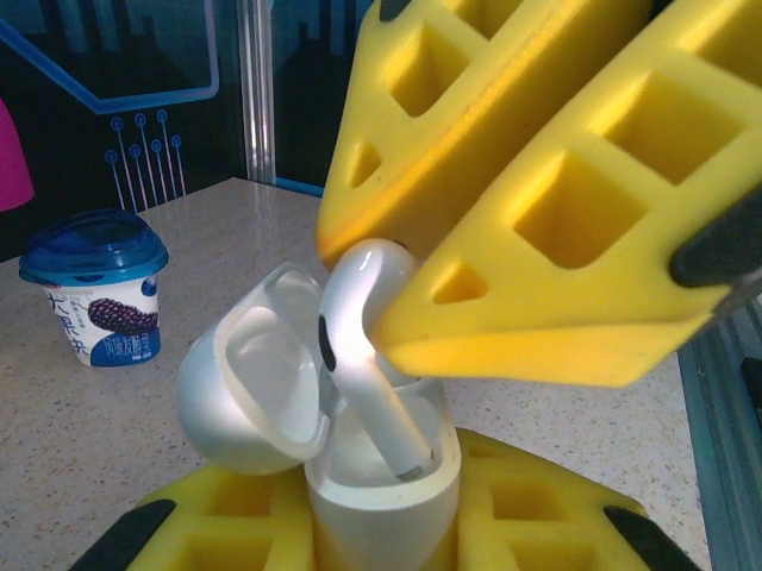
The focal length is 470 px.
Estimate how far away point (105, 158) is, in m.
0.604
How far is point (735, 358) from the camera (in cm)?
46.1
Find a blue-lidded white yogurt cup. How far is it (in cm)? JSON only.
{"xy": [97, 261], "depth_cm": 33.7}
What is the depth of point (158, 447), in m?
0.320
